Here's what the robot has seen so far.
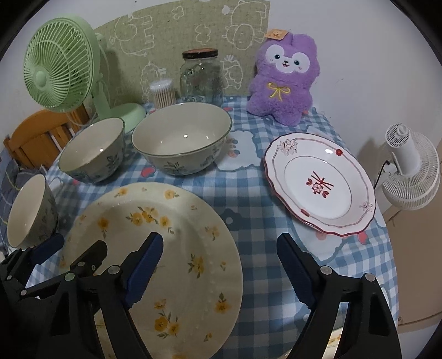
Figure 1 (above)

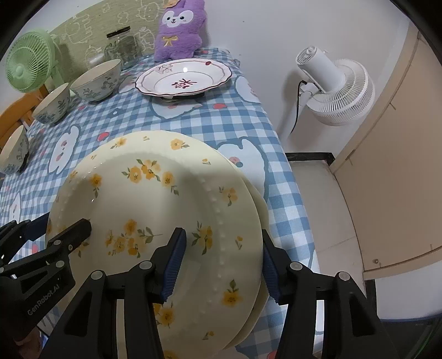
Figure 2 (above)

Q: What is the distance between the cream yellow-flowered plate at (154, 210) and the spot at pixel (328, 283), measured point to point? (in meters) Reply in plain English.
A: The actual distance between the cream yellow-flowered plate at (154, 210) and the spot at pixel (328, 283) is close to 0.137 meters.
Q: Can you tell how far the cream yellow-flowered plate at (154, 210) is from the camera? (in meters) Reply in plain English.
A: The z-distance from the camera to the cream yellow-flowered plate at (154, 210) is 0.138 meters.
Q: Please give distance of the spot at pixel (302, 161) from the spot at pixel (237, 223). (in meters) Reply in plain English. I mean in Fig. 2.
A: The vector from the spot at pixel (302, 161) to the spot at pixel (237, 223) has a length of 1.203 meters.
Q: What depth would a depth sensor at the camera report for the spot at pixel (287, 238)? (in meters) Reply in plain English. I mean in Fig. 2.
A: The depth of the spot at pixel (287, 238) is 0.156 meters.
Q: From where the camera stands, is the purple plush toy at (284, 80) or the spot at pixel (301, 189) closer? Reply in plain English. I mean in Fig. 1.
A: Comparing the purple plush toy at (284, 80) with the spot at pixel (301, 189), the nearer to the camera is the spot at pixel (301, 189).
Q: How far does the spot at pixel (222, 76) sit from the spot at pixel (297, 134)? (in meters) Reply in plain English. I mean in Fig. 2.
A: Between the spot at pixel (297, 134) and the spot at pixel (222, 76), the distance is 0.794 meters.
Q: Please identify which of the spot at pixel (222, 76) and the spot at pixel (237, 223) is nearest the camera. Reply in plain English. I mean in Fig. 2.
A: Looking at the spot at pixel (222, 76) and the spot at pixel (237, 223), what sits nearer the lens is the spot at pixel (237, 223).
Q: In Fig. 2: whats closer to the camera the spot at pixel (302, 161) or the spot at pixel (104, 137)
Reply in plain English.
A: Between the spot at pixel (302, 161) and the spot at pixel (104, 137), the one more in the foreground is the spot at pixel (104, 137).
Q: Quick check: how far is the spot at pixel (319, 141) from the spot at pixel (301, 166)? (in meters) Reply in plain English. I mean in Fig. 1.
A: The distance separating the spot at pixel (319, 141) and the spot at pixel (301, 166) is roughly 0.062 meters.
